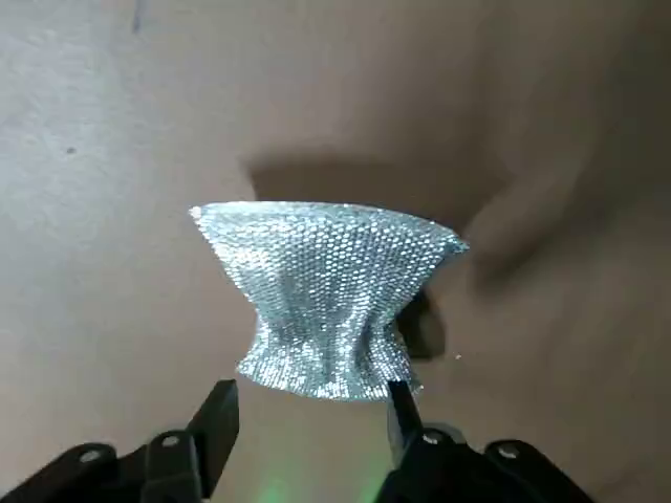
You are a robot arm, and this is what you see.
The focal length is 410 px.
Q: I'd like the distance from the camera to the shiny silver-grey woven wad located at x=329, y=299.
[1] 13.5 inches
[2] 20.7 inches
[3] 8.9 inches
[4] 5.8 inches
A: [4]
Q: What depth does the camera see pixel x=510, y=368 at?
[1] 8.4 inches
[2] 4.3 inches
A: [1]
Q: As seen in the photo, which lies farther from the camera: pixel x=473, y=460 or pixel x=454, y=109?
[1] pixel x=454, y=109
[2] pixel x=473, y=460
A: [1]
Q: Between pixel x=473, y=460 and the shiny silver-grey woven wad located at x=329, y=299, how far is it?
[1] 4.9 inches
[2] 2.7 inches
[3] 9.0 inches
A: [2]
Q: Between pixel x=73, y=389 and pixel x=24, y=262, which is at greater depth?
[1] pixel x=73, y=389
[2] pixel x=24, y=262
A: [1]
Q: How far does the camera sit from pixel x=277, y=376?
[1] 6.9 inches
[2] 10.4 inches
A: [1]
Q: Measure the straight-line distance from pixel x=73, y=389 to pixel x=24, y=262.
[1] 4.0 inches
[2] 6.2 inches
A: [1]
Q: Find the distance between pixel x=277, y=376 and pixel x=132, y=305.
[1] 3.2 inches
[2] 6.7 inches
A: [1]
